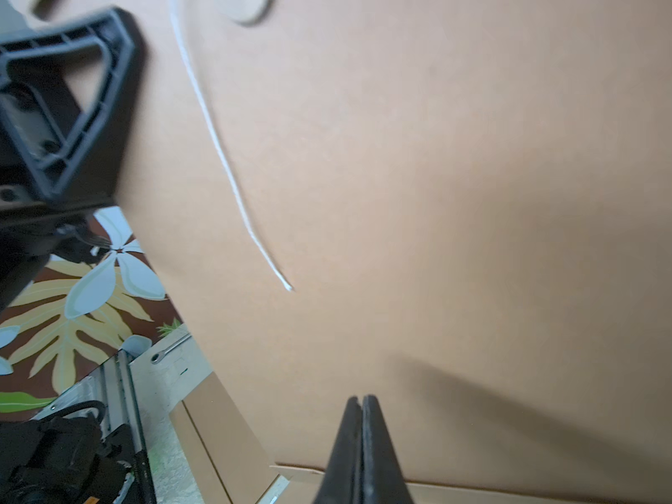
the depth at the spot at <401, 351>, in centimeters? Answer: Roughly 11.2cm from the viewpoint.
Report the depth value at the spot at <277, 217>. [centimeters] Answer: Its depth is about 11.7cm.
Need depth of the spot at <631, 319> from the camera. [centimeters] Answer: Maybe 6.3cm.
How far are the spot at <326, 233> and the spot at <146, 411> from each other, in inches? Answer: About 24.7in apart.
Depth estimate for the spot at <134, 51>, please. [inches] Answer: It's roughly 4.4in from the lens.
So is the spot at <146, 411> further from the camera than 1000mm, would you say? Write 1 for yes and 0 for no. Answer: 0
